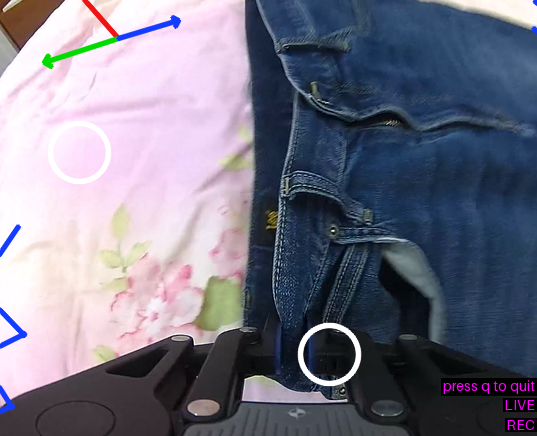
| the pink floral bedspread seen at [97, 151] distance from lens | 0.23 m |
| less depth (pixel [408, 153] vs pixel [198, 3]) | Pixel [408, 153] |
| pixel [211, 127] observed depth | 0.23 m |
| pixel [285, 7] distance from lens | 0.26 m |
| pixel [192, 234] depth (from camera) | 0.20 m |
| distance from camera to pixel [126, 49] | 0.28 m |
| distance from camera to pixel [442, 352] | 0.08 m |
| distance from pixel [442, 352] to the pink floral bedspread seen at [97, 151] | 0.27 m |
